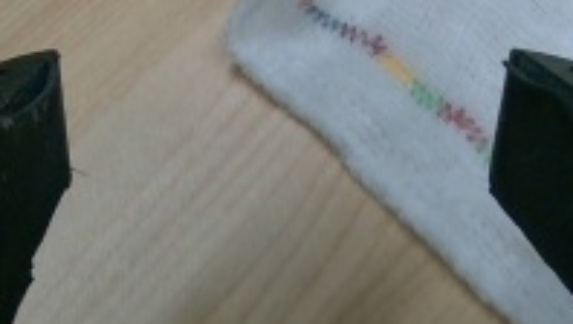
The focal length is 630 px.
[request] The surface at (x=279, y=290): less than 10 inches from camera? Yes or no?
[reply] Yes
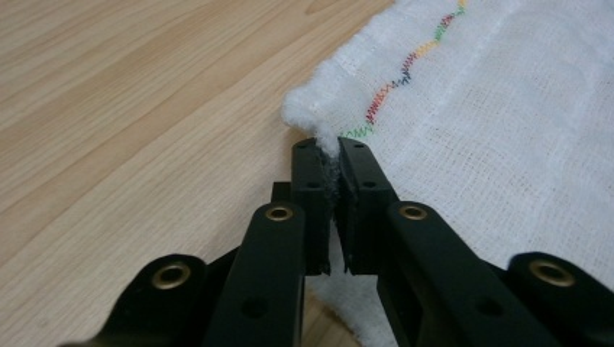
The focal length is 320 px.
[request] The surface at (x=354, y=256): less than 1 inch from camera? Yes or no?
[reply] No
